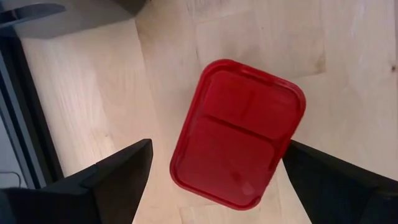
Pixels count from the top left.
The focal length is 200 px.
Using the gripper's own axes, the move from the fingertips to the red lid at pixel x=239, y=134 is 8 mm right, 14 mm up and 12 mm back.
